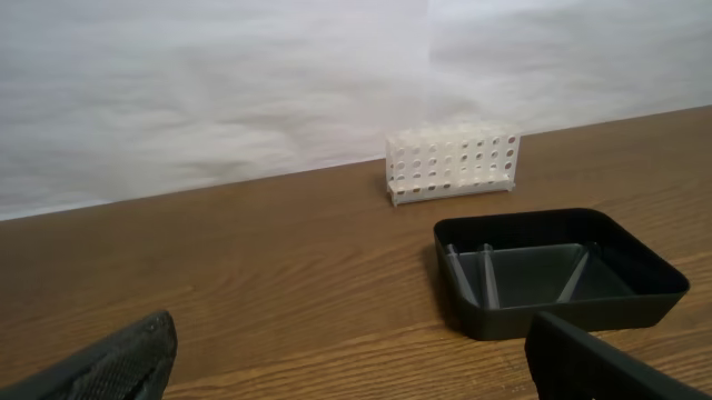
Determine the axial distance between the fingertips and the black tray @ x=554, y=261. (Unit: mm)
approximately 250 millimeters
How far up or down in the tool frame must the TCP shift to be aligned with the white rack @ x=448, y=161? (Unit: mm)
down by 94 millimeters
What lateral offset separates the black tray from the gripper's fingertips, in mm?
right by 213 millimeters
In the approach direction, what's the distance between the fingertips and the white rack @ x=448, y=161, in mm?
approximately 395 millimeters
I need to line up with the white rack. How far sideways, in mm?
right by 124 millimeters
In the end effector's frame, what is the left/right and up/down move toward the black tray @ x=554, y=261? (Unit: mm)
right by 213 millimeters and down by 154 millimeters
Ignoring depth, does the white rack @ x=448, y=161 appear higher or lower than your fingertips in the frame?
higher
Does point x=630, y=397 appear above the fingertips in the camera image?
no
